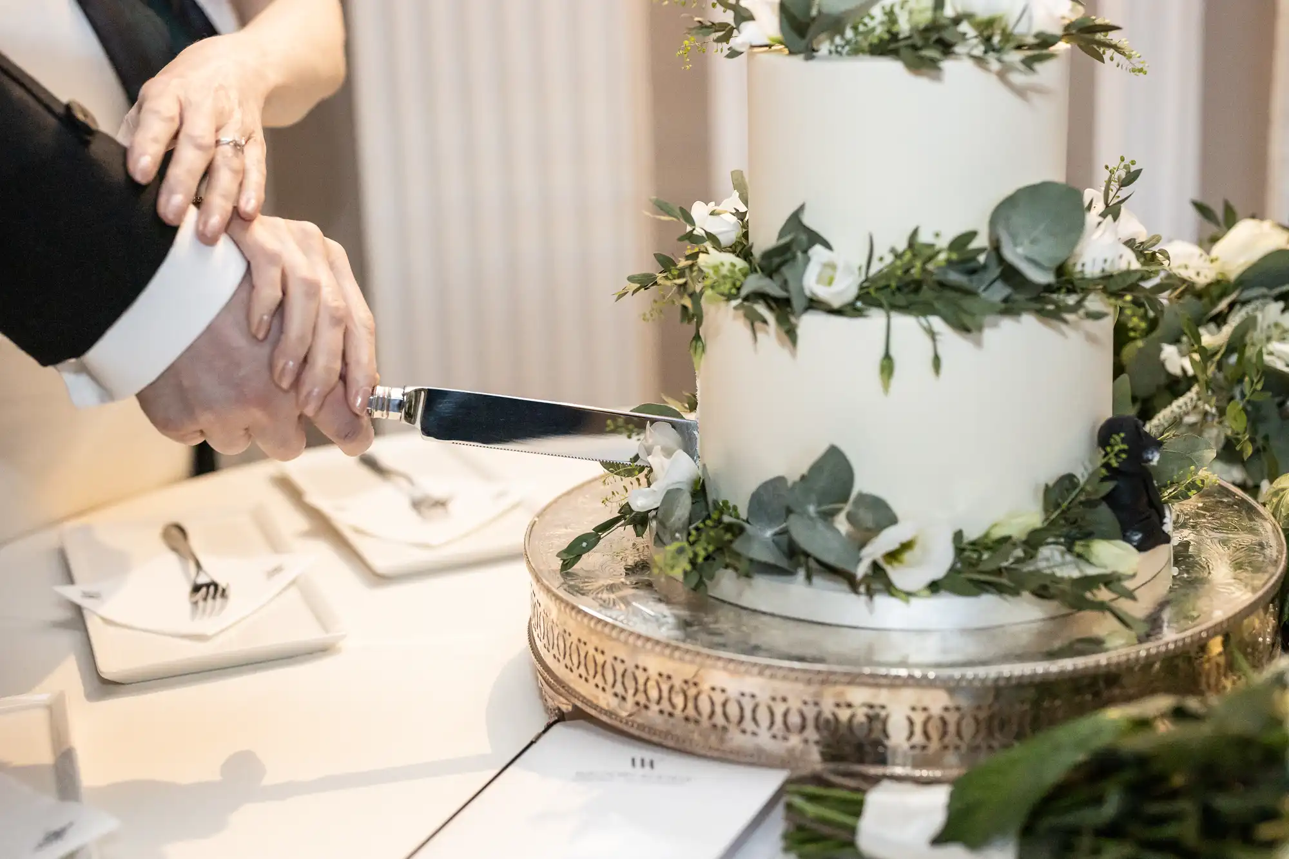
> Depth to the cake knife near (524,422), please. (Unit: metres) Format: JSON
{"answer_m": 1.126}
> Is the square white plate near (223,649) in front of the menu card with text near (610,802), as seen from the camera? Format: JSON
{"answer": false}
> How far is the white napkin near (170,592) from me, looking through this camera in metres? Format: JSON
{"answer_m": 1.226}
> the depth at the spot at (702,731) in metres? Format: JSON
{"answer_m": 0.967}
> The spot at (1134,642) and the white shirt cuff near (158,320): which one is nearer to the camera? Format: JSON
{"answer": "spot at (1134,642)"}
